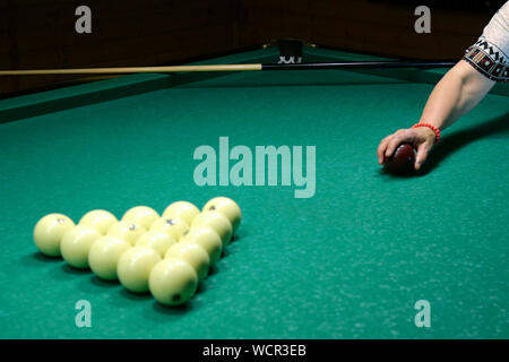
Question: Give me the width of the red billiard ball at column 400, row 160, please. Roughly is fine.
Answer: Around 7 cm, I'd say.

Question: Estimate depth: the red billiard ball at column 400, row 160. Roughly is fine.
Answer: It's roughly 193 cm from the lens.

